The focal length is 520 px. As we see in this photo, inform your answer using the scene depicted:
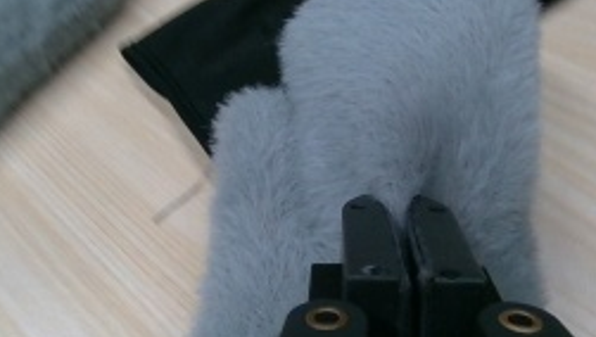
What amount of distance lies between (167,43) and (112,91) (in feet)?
0.105

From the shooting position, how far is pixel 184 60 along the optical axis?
218 millimetres

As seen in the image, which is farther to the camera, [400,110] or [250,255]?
[250,255]

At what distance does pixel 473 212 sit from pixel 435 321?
0.056 meters

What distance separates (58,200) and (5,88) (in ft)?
0.183

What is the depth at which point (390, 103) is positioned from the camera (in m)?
0.122

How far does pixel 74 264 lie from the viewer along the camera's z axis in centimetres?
18.7

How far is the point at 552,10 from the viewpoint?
0.733ft

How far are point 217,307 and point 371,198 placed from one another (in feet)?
0.188

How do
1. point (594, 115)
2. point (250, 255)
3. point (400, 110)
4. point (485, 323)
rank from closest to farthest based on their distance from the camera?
point (485, 323) < point (400, 110) < point (250, 255) < point (594, 115)

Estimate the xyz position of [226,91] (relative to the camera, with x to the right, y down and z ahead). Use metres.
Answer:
(-0.027, -0.029, 0.203)

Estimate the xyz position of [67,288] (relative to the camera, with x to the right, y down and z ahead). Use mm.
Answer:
(-79, 41, 182)

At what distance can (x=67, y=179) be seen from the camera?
20.8cm

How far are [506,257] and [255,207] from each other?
7.0cm

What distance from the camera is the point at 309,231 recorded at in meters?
0.132

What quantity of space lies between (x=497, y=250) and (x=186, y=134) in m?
0.134

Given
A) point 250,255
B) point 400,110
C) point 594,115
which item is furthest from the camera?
point 594,115

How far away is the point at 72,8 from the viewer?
0.234m

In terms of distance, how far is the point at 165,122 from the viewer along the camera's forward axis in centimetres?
21.7

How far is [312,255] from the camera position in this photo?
0.420 ft

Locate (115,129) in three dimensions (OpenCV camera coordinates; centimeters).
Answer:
(-7.4, -1.6, 21.9)

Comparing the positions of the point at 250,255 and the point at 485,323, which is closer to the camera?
the point at 485,323

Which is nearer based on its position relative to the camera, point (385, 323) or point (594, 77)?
point (385, 323)
